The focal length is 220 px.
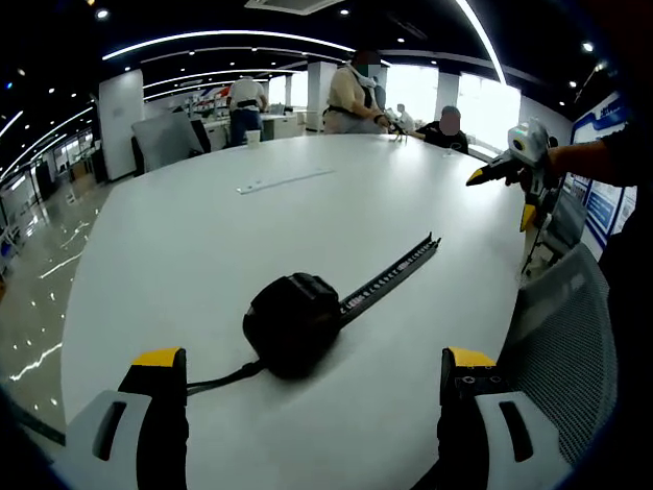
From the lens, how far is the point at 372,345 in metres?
0.220

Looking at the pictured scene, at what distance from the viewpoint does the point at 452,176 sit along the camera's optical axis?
832mm

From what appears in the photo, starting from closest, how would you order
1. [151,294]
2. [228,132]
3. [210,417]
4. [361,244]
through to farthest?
[210,417] < [151,294] < [361,244] < [228,132]

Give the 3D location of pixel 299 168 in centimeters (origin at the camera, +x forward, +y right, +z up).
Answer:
(68.3, -8.5, 24.9)

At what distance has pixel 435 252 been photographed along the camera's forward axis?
0.367m

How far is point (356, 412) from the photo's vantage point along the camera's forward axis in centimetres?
15.9

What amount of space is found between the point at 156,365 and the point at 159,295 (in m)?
0.234

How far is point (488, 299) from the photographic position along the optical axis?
0.907 feet

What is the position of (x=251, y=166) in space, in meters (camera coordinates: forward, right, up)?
(0.706, -0.258, 0.277)

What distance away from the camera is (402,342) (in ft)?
0.733

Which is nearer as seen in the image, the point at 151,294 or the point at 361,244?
the point at 151,294

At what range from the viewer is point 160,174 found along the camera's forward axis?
70.1 cm

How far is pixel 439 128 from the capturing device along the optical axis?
5.208 feet

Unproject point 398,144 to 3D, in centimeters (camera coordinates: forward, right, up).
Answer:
(129.1, 47.6, 66.4)

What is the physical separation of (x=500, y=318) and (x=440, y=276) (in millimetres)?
125

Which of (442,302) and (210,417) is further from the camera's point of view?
(442,302)

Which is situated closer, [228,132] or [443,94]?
[228,132]

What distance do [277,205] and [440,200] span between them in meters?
0.457

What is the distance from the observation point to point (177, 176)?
2.158 ft

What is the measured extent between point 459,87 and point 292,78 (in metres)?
4.461

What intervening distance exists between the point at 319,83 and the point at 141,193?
5.428 meters

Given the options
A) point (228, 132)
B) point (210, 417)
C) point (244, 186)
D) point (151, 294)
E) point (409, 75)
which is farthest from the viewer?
point (409, 75)

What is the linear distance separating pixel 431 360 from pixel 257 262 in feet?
0.883
